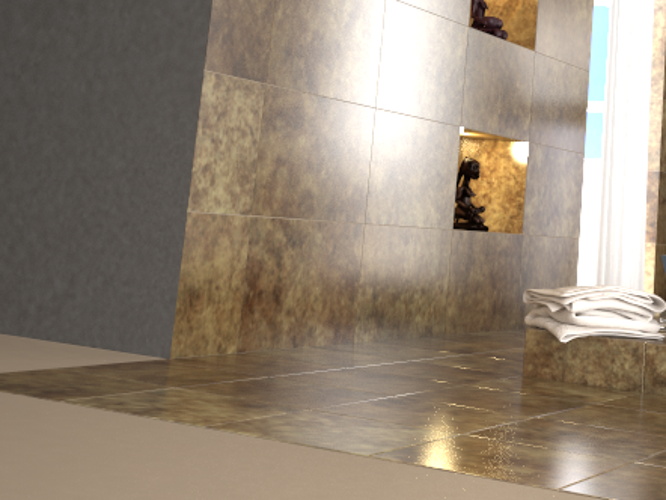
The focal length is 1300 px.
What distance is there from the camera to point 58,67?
3.64 m

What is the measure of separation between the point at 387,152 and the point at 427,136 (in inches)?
10.2

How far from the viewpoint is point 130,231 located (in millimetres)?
3474

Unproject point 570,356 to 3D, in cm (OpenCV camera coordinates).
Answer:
(62, 27, 348)

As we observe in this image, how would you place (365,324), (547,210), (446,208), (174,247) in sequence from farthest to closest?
(547,210) > (446,208) > (365,324) > (174,247)

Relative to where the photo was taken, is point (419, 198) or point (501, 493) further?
point (419, 198)

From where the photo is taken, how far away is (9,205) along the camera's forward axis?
3.70 metres

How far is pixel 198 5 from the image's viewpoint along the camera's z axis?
3387 millimetres

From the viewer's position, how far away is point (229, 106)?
3.47 m

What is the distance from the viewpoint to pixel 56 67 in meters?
3.64

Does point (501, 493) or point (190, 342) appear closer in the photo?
point (501, 493)

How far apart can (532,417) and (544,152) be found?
101 inches

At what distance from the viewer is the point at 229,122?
348 centimetres

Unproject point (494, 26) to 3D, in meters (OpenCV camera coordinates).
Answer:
(0.60, -0.83, 4.83)

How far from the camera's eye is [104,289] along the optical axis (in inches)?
138

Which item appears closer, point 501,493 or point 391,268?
point 501,493

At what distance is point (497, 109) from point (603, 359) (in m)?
1.61

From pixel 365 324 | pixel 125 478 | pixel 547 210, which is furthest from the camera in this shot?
pixel 547 210

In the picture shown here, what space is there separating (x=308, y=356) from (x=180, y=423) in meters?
1.24

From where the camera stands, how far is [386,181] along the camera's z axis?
4.19 meters

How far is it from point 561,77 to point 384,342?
1.66 meters

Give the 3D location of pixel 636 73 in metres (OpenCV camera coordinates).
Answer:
(1.40, -0.80, 5.93)

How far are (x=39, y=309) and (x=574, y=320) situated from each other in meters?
1.40
